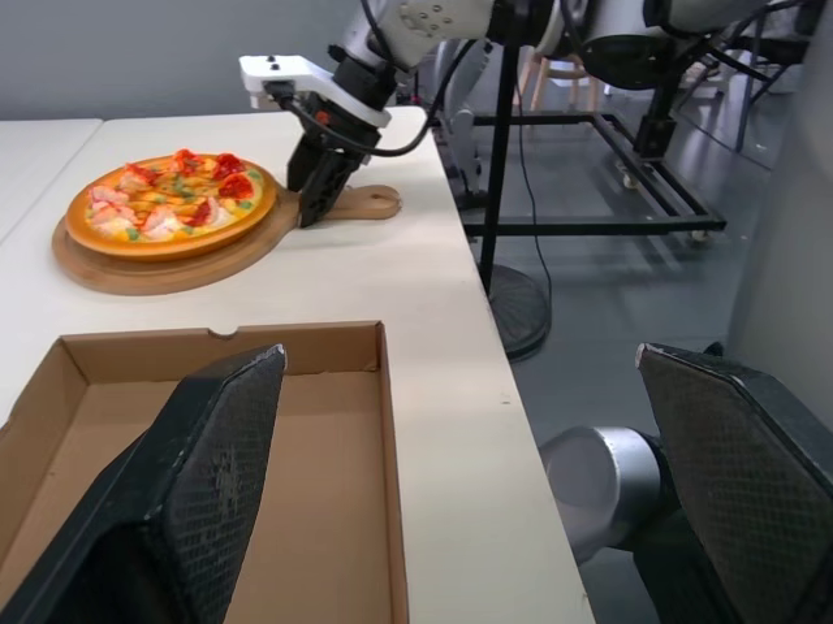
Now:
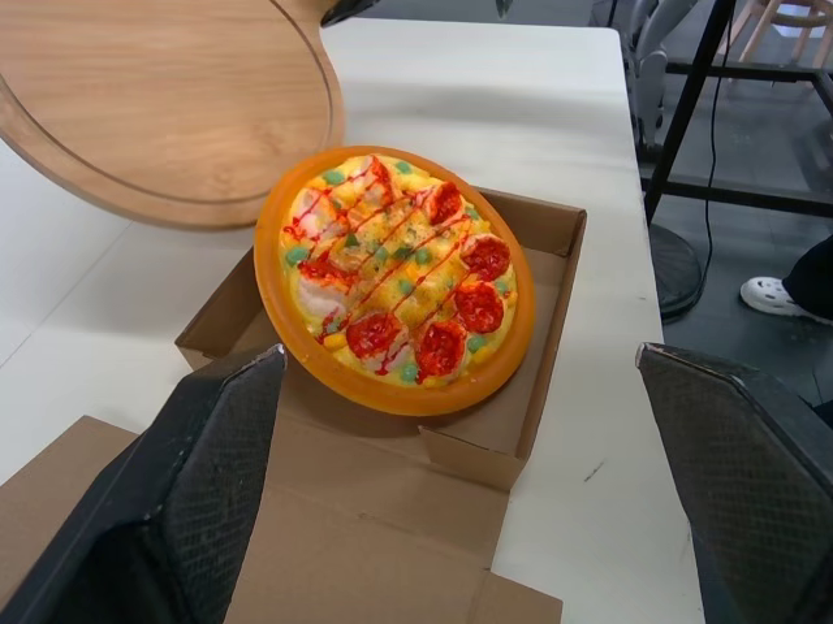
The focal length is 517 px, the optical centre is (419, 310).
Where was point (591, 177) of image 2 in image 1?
[425, 268]
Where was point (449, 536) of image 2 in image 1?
out of view
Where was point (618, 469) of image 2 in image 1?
out of view
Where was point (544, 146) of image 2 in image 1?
[371, 240]
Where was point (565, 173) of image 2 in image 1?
[398, 268]
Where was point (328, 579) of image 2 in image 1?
out of view
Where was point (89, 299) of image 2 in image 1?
out of view
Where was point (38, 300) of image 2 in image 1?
out of view
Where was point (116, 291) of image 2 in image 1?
out of view
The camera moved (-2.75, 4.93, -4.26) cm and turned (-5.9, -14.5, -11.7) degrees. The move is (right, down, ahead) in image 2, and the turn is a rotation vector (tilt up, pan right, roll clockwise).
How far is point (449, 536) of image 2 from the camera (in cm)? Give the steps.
In image 1: out of view, so can't triangulate
Depth by eye ≈ 23.0 cm
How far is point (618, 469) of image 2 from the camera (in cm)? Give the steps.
In image 1: out of view, so can't triangulate
Depth by eye ≈ 25.4 cm
